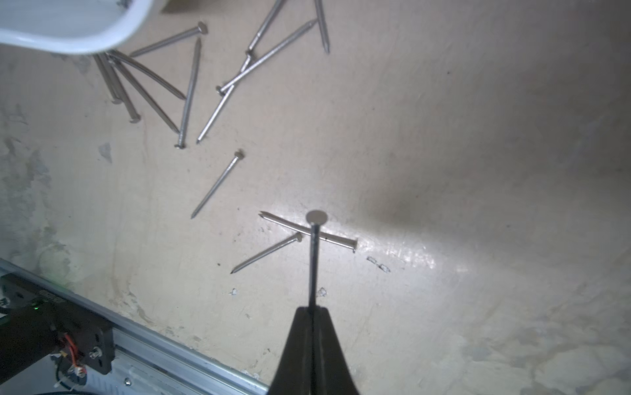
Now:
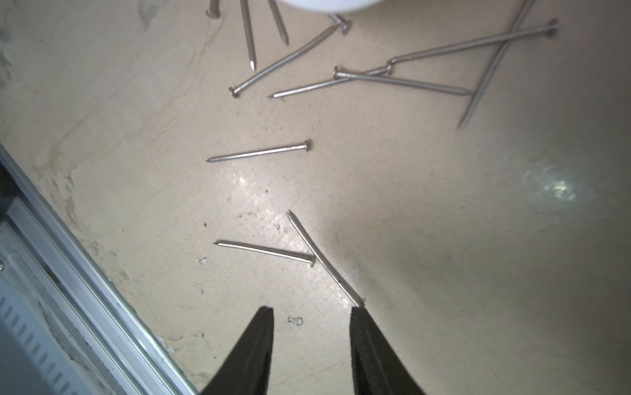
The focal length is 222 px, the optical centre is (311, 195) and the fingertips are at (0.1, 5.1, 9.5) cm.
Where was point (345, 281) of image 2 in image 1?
[333, 235]
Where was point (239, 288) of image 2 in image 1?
[268, 295]
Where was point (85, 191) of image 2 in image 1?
[143, 295]
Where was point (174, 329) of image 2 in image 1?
[248, 357]
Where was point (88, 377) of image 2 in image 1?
out of view
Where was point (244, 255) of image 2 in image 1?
[255, 267]
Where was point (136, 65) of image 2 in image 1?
[119, 189]
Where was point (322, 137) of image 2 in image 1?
[246, 141]
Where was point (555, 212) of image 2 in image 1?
[448, 49]
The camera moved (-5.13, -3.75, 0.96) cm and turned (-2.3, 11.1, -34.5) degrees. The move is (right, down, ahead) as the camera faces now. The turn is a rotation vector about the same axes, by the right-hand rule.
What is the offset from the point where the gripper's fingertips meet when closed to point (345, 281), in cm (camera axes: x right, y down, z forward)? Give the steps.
In image 1: (333, 235)
Lens distortion: small
Corrected for the turn = (333, 235) rotated by (2.3, -11.1, 34.5) degrees = (268, 219)
Disparity in x = 268 − 345 = -77 px
Pixels from centre = 268 − 311 = -43 px
Depth = (focal length × move right − pixels from centre × move ahead) / disparity = (222 × (-5.13) − (-43) × 0.96) / (-77) = (-1138.86 − (-41.28)) / (-77) = -1097.58 / (-77) = 14.3 cm
Right of the camera ≈ 2.2 cm
Down from the camera ≈ 5.2 cm
Offset = (right, down, depth) − fingertips = (2.2, 5.2, 14.3) − (0.1, 5.1, 9.5) = (2.1, 0.1, 4.8) cm
Between the fingers? no
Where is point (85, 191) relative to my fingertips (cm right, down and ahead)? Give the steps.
In image 1: (143, 295)
Lens distortion: small, but non-square pixels can throw off triangulation
Estimated depth ≈ 18.5 cm
Right of the camera = (x − centre x) × depth / focal length = (85 − 311) × 18.5 / 222 = -18.8 cm
Down from the camera = (y − centre y) × depth / focal length = (191 − 195) × 18.5 / 222 = -0.3 cm
Offset = (right, down, depth) − fingertips = (-18.8, -0.3, 18.5) − (0.1, 5.1, 9.5) = (-18.9, -5.4, 9.0) cm
Between the fingers? no
